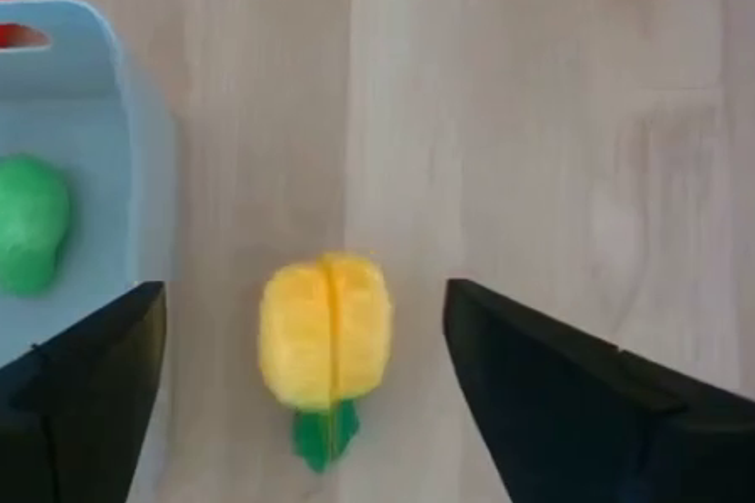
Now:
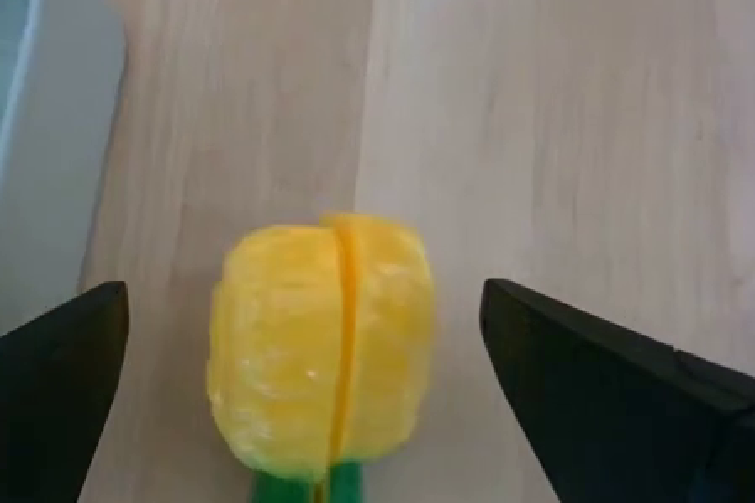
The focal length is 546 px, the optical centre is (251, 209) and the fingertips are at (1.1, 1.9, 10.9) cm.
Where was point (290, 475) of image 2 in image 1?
[310, 409]
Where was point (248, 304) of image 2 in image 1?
[277, 318]
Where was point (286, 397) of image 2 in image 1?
[303, 367]
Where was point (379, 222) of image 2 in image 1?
[351, 262]
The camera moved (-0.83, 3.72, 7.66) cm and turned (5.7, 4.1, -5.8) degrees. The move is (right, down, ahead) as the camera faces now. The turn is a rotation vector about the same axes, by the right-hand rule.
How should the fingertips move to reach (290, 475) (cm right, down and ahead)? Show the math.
Same point in image 1: (310, 409)
Lens distortion: small
Corrected for the turn = (310, 409) rotated by (-5.7, -4.1, 5.8) degrees = (248, 475)
Shift in x = 248 - 290 = -42 px
Pixels from centre = 248 - 251 = -3 px
Depth = (focal length * move right - pixels from centre * move ahead) / shift = (546 * (-0.83) - (-3) * 7.66) / (-42) = (-453.18 - (-22.98)) / (-42) = -430.2 / (-42) = 10.2 cm
Right of the camera = (x - centre x) * depth / focal length = (290 - 251) * 10.2 / 546 = 0.7 cm
Down from the camera = (y - centre y) * depth / focal length = (475 - 209) * 10.2 / 546 = 5.0 cm
From the fingertips = (right, down, depth) - fingertips = (0.7, 5.0, 10.2) - (1.1, 1.9, 10.9) = (-0.4, 3.1, -0.7) cm
Between the fingers? no
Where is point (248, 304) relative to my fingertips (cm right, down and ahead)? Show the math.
Same point in image 1: (277, 318)
Lens distortion: small
Corrected for the turn = (277, 318) rotated by (-5.7, -4.1, 5.8) degrees = (224, 376)
Shift in y = 376 - 304 = 72 px
Pixels from centre = 376 - 209 = 167 px
Depth = (focal length * move down - pixels from centre * move ahead) / shift = (546 * 3.72 - 167 * 7.66) / 72 = (2031.12 - 1279.22) / 72 = 751.9 / 72 = 10.4 cm
Right of the camera = (x - centre x) * depth / focal length = (248 - 251) * 10.4 / 546 = -0.1 cm
Down from the camera = (y - centre y) * depth / focal length = (304 - 209) * 10.4 / 546 = 1.8 cm
From the fingertips = (right, down, depth) - fingertips = (-0.1, 1.8, 10.4) - (1.1, 1.9, 10.9) = (-1.2, -0.1, -0.5) cm
Between the fingers? yes
